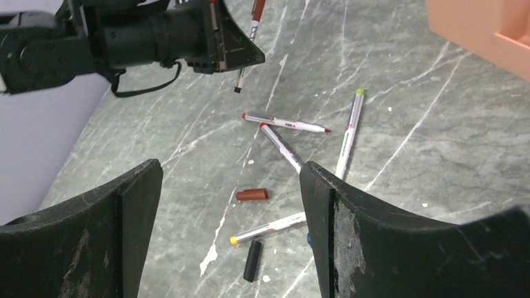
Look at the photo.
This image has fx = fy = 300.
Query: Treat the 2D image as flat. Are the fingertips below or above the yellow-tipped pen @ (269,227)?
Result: above
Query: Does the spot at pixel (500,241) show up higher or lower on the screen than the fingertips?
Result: lower
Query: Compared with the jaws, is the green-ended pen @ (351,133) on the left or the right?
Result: right
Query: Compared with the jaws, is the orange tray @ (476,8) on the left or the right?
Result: right
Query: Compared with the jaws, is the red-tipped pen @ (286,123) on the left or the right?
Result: right
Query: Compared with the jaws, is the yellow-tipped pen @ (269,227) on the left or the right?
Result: right
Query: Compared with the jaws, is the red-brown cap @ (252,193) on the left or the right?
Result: right
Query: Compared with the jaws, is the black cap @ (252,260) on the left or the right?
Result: right
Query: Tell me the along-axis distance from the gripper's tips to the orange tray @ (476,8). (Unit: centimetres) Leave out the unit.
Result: 16.7
